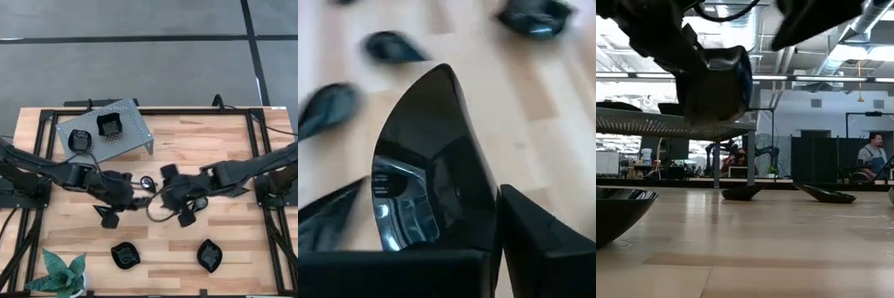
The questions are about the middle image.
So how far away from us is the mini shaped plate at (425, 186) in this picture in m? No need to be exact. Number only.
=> 0.12
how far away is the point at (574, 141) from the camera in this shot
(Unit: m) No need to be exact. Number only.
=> 0.27
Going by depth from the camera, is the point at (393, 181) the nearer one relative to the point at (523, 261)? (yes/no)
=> No
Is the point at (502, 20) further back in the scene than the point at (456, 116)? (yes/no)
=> Yes
